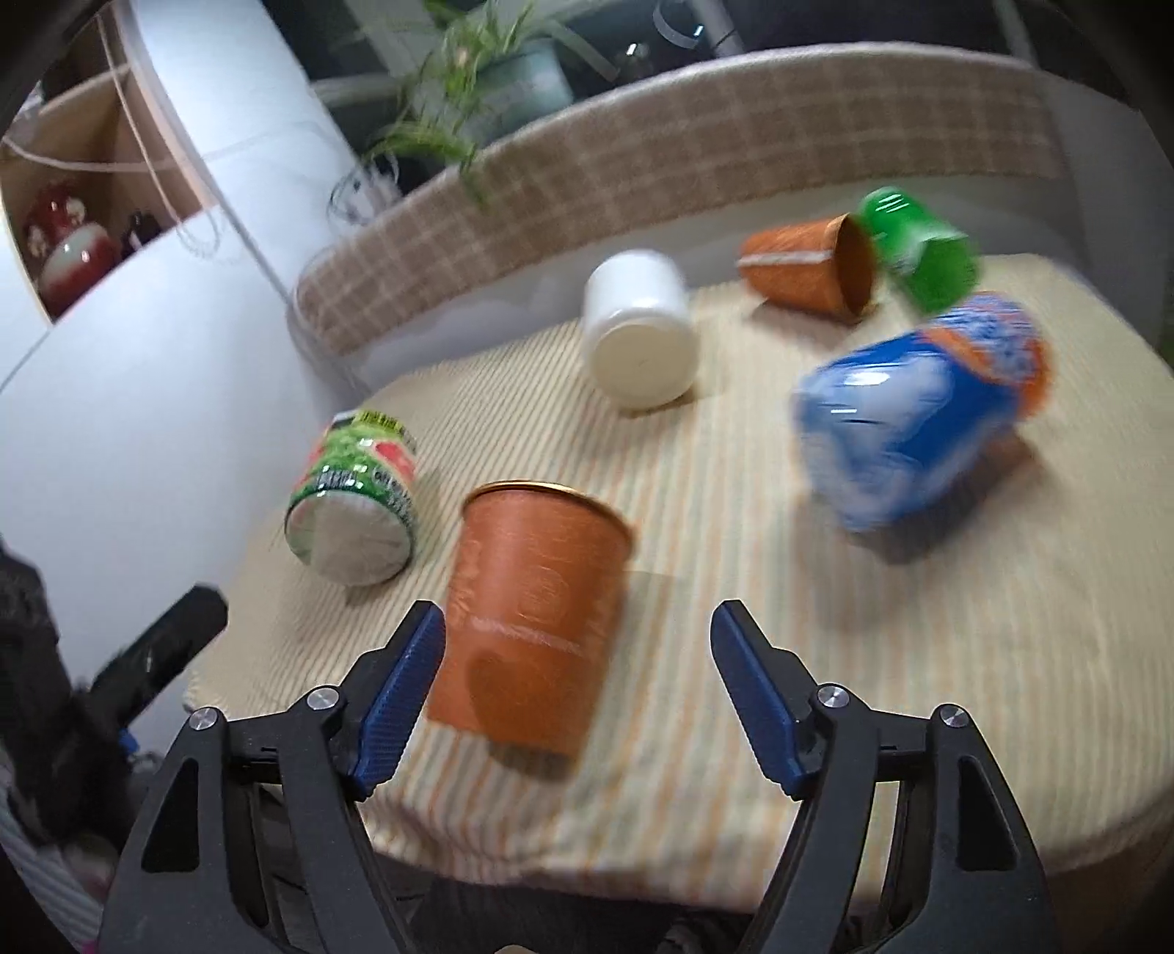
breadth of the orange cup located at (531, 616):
0.058 m
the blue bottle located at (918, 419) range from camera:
0.113 m
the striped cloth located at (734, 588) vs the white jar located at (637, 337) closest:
the striped cloth
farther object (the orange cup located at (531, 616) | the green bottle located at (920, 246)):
the green bottle
